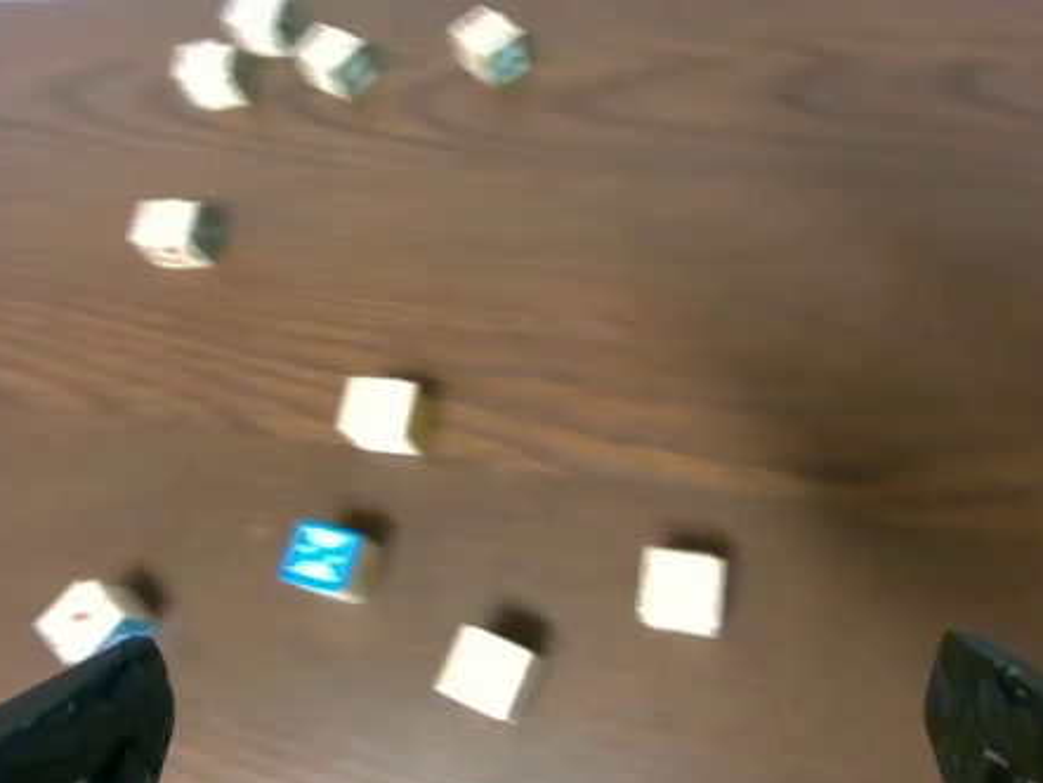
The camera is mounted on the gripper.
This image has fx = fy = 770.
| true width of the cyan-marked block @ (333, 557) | 3.1 centimeters |
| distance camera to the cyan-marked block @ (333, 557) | 35.5 centimeters |
